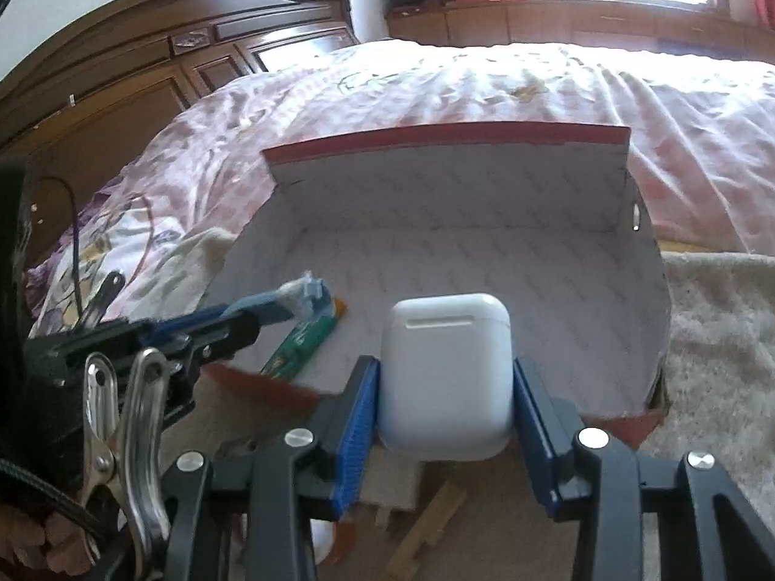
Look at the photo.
Input: What width must the gripper clear to close on the white charger? Give it in inches.
Output: 1.6 inches
Input: When you look at this photo, can you tell me which of the two, the white charger or the dark wooden headboard, is positioned farther away from the camera that took it?
Output: The dark wooden headboard
